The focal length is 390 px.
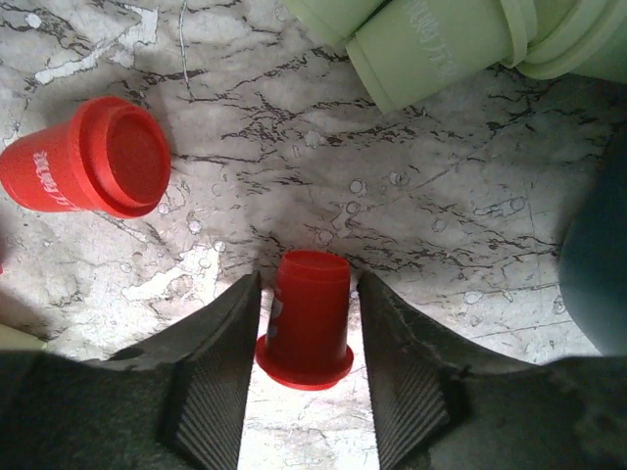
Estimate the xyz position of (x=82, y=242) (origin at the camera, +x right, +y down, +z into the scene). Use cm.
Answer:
(-9.1, 0.2, 14.8)

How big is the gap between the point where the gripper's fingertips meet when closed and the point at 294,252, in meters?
0.015

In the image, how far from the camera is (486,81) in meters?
0.124

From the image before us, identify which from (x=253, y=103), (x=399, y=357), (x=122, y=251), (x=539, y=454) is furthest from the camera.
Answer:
(x=122, y=251)

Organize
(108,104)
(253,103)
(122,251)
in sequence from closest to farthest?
1. (108,104)
2. (253,103)
3. (122,251)

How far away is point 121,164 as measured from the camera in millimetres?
109

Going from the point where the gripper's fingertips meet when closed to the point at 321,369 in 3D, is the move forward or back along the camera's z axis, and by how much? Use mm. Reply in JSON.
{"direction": "back", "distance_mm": 20}

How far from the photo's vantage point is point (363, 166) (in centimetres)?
13.6

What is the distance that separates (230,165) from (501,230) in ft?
0.336

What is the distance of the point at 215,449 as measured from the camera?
84 millimetres

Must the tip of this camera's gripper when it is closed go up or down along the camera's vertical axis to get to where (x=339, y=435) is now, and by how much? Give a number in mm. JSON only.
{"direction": "down", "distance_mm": 77}

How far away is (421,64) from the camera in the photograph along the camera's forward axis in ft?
0.328

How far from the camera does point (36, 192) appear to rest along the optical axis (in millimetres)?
114

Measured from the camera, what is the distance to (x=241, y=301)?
0.372 ft

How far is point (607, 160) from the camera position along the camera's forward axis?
5.15 inches

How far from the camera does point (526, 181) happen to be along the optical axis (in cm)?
13.6

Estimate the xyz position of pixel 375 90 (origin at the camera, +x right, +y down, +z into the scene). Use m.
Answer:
(0.017, -0.040, 0.106)

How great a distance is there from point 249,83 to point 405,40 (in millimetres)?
53

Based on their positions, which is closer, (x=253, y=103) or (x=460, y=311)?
(x=253, y=103)

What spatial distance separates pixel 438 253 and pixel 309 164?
0.060 m

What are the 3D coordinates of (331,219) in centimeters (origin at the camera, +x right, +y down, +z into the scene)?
(0.6, -0.7, 14.3)

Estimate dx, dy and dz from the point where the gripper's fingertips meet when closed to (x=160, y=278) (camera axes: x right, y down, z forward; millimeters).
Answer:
(-57, -1, 5)

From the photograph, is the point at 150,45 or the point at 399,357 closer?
the point at 399,357

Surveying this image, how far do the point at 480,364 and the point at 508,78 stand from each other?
0.330 ft

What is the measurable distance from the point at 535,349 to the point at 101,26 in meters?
0.203

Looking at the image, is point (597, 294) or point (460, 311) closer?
point (597, 294)
